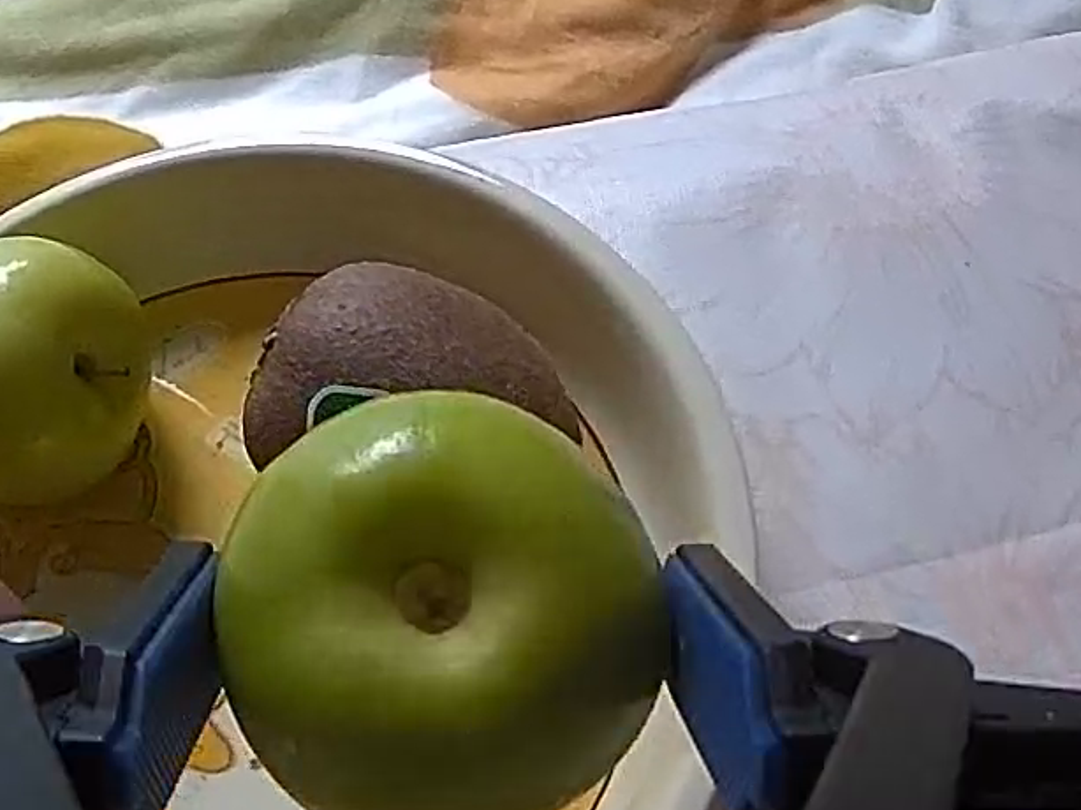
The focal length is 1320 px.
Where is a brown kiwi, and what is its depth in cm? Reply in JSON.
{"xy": [372, 326], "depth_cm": 23.1}
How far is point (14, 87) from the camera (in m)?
0.628
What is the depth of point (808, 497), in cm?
24.8
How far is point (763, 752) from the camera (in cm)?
9.4
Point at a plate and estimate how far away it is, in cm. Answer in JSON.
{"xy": [215, 238], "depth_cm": 28.8}
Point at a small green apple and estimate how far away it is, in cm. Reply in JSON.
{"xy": [439, 611], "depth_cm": 12.2}
